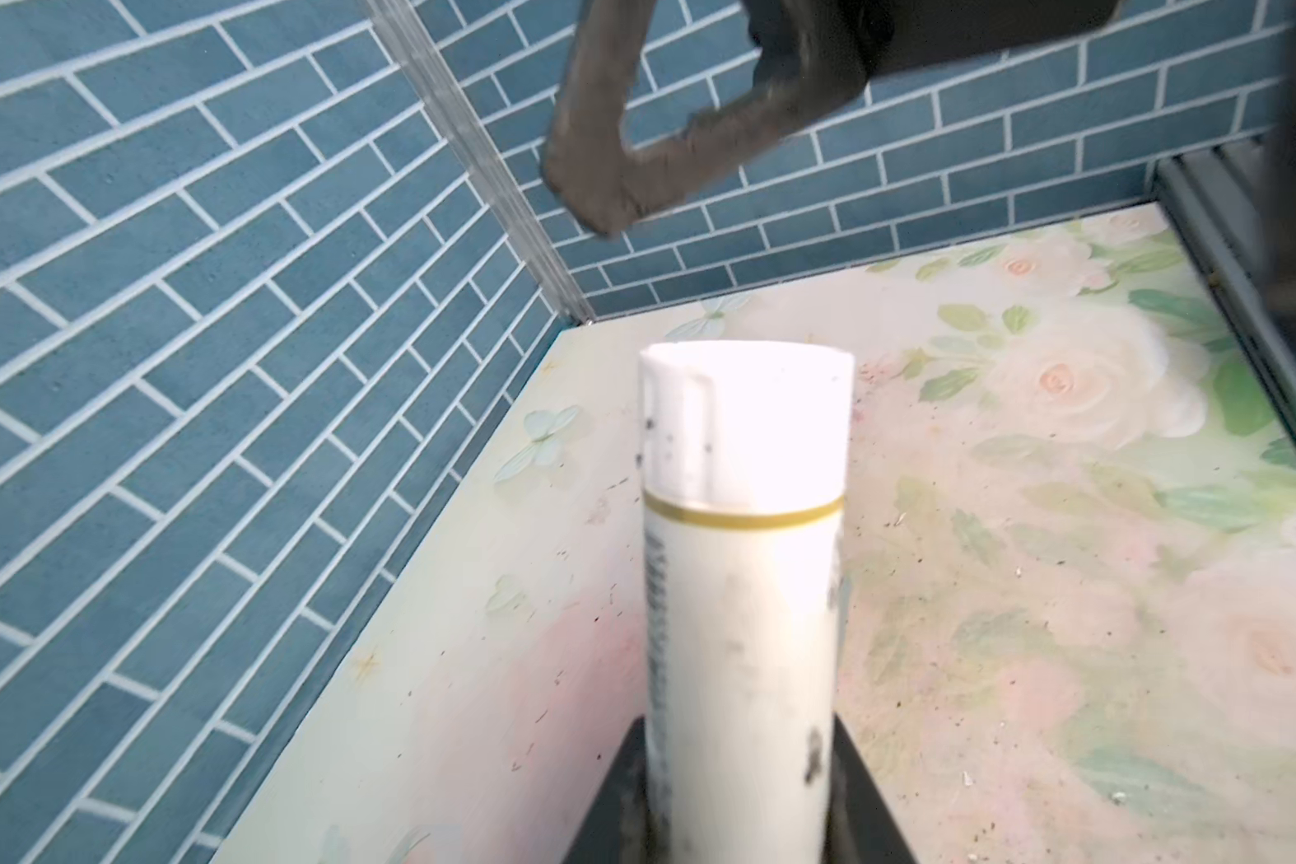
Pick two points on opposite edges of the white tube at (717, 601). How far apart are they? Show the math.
Actual span ≈ 2.2 cm
Edges: (645, 601), (839, 601)
Span in the image = 839 − 645 = 194 px
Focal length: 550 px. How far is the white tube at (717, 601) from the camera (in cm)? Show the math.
Distance = focal length × actual span ÷ span in the image = 550 × 2.2 ÷ 194 = 6.2 cm
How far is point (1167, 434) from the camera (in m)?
0.356
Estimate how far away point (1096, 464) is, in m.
0.361
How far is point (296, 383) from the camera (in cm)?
51.0
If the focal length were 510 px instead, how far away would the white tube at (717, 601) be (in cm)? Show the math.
Distance = focal length × actual span ÷ span in the image = 510 × 2.2 ÷ 194 = 5.8 cm
